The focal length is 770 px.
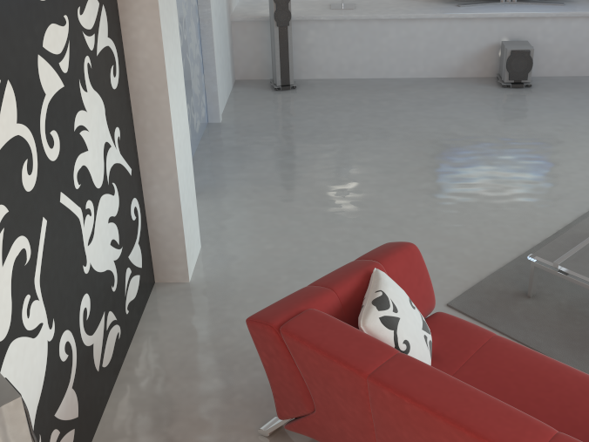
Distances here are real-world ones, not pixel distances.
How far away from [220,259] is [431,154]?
6.89ft

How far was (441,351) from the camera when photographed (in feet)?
10.6

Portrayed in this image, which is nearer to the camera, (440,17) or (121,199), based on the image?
(121,199)

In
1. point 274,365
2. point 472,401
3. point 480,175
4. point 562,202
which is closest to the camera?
point 472,401

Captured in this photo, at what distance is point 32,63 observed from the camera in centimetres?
274

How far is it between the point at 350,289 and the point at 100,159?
128 cm

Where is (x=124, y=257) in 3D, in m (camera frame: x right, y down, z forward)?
(-0.84, 0.18, 3.88)

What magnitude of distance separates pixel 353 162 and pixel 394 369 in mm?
3394

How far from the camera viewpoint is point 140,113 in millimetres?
4005

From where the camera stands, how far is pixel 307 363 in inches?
111

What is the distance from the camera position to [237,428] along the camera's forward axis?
3.44 meters

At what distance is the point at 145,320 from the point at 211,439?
99cm

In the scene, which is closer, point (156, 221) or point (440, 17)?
point (156, 221)

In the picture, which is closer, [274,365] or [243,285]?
[274,365]

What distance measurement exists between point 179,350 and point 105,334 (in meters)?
0.47

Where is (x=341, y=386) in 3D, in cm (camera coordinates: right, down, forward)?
(17, 58, 273)

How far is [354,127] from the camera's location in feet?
21.3

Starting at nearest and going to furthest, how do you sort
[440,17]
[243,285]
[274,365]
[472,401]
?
[472,401], [274,365], [243,285], [440,17]

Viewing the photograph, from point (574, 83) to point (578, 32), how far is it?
1.61 ft

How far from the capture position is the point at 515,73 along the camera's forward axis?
7.19m

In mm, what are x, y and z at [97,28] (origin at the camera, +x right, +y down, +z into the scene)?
(-878, -858, 3435)

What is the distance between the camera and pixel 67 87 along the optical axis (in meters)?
3.08

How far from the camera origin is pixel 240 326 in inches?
161
